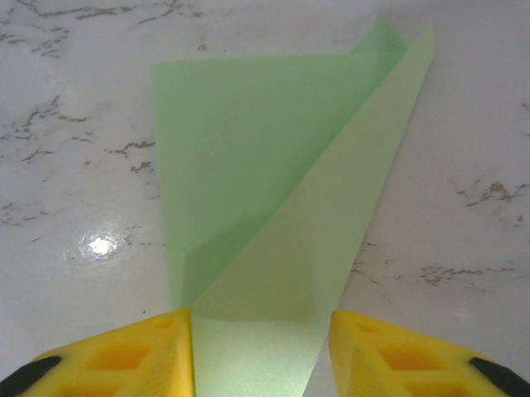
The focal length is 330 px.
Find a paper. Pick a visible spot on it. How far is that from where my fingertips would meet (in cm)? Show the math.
Where the fingertips would meet: at (266, 326), depth ≈ 9.3 cm
Paper: at (277, 146), depth ≈ 10.2 cm
Forward = object depth − fingertip depth = 10.2 − 9.3 = 0.9 cm
Right of the fingertips ≈ 0.3 cm
Down from the fingertips ≈ -5.3 cm
Total distance = √(forward² + right² + down²) = √(0.9² + 0.3² + (-5.3)²) = 5.4 cm
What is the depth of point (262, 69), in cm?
10.0
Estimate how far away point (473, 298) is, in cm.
10.8
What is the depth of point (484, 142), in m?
0.103
